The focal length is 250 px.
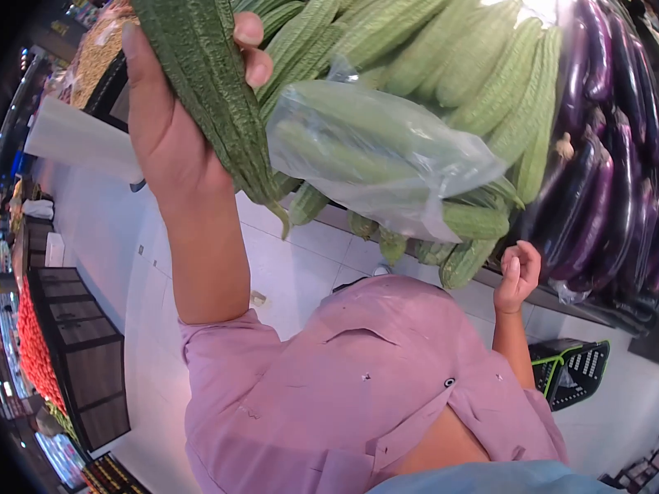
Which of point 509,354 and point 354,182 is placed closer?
point 354,182

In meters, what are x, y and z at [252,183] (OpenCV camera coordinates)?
(-0.045, -0.036, 0.138)

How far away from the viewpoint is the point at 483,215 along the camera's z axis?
257 mm

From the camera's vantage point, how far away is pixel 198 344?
8.87 inches

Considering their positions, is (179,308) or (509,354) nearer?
(179,308)

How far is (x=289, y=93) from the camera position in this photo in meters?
0.272

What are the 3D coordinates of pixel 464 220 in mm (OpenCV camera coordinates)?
(156, -32, 265)

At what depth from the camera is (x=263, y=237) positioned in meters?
1.411

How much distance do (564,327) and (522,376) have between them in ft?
4.388

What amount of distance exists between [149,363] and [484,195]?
2.470 m

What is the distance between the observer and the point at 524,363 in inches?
12.17

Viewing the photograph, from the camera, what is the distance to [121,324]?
165.4 cm

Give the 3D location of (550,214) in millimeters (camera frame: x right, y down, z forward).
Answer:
(364, -57, 299)

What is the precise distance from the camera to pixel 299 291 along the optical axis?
1416 millimetres

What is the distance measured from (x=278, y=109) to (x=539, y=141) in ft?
1.214

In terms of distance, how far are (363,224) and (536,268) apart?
0.904 ft

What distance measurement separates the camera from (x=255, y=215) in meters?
1.400

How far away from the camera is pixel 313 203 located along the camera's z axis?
396mm

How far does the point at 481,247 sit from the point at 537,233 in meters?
0.121

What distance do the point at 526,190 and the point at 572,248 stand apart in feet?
0.482
